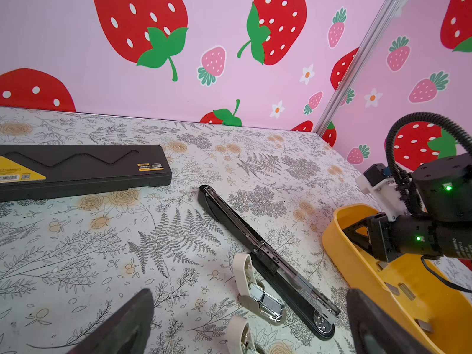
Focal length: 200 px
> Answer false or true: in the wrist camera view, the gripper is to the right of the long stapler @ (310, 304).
false
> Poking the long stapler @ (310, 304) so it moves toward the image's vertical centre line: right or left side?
right
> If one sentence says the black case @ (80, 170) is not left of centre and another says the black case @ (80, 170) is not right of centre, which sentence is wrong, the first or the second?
the first
